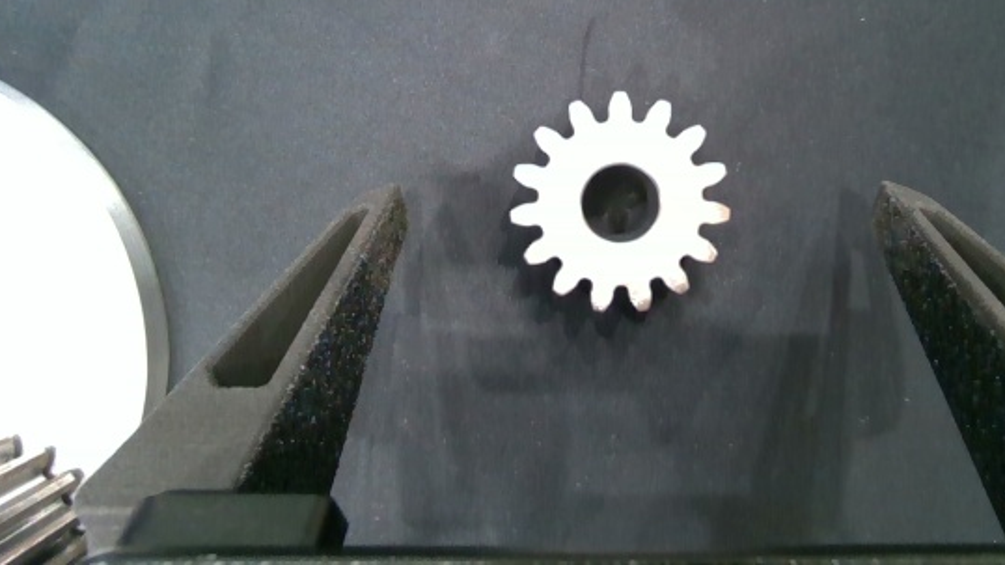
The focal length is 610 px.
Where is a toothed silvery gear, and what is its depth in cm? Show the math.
Pixel: (618, 144)
Edges: (620, 92), (620, 286)
Span in pixels = 286 - 92 = 194 px
Real span ≈ 3.7 cm
Depth = focal length × real span / span in pixels = 610 × 3.7 / 194 = 11.6 cm
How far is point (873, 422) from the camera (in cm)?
14.6
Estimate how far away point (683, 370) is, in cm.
14.5
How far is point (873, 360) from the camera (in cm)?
14.5
